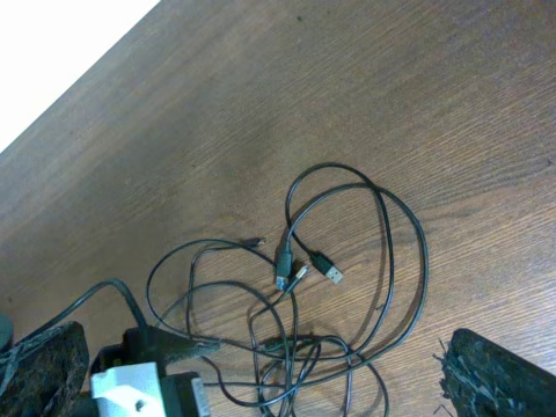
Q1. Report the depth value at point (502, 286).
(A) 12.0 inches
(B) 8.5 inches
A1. A

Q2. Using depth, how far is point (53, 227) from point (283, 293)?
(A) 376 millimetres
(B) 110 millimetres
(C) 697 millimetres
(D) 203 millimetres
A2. A

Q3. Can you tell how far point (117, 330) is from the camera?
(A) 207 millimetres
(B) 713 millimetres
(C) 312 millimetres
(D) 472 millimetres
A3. D

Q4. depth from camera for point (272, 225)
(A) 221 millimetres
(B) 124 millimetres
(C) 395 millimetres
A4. C

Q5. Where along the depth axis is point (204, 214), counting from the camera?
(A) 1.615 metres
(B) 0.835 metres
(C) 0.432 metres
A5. C

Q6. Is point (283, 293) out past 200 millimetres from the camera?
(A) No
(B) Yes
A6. B

